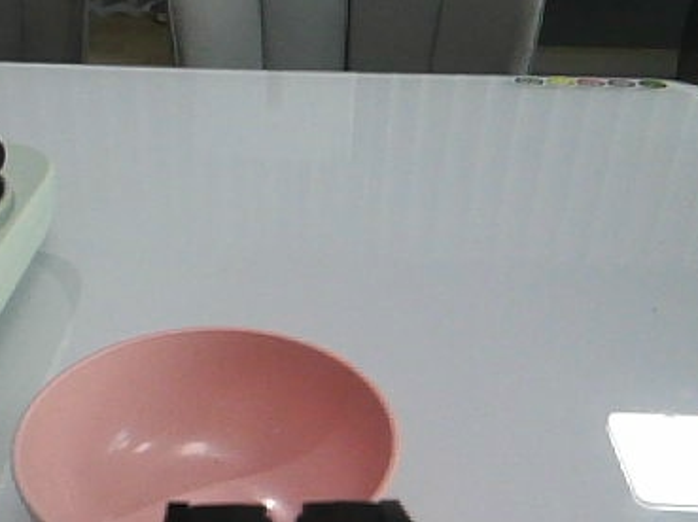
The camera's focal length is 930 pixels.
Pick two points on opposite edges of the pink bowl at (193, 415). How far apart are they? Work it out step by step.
Actual span ~ 13.2 cm
Opposite edges: (26, 499), (376, 392)
Span in pixels = sqrt((376 - 26)**2 + (499 - 392)**2) = 366 px
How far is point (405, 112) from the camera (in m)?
0.81
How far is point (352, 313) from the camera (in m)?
0.52
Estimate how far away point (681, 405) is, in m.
0.45
